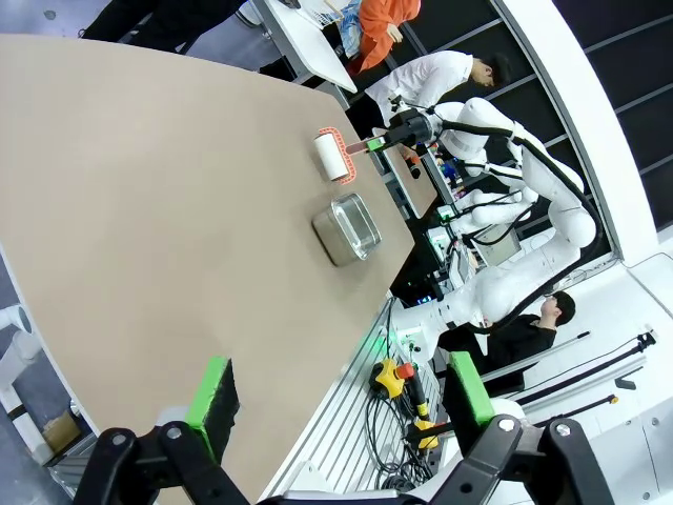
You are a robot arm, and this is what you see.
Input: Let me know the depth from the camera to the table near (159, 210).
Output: Close to 40.4 centimeters.
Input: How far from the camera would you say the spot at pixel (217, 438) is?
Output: Around 11.4 centimeters.
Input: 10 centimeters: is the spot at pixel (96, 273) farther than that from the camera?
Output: Yep.
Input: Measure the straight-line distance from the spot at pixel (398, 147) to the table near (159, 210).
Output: The distance is about 223.7 centimeters.
